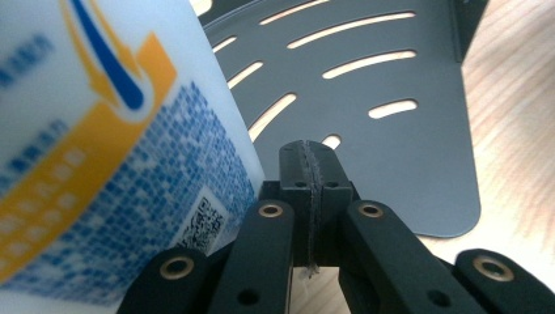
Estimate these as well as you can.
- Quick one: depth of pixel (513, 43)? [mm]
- around 161mm
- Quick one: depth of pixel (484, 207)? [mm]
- around 116mm
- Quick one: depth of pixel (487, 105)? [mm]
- around 142mm
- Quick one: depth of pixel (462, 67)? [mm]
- around 158mm
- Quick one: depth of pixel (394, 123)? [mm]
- around 146mm
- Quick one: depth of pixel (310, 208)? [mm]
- around 78mm
